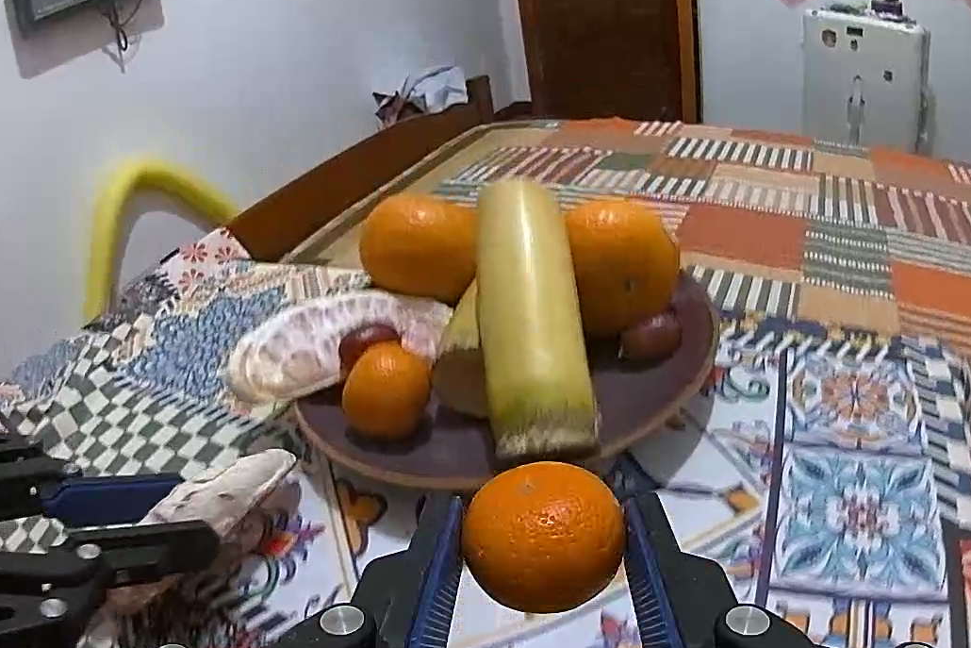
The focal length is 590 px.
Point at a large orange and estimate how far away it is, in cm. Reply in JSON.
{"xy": [541, 538], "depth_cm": 10.5}
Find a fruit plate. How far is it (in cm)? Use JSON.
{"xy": [452, 453], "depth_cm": 22.0}
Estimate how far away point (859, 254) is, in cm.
69.3
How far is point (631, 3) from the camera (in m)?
2.223
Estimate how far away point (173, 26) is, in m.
1.066
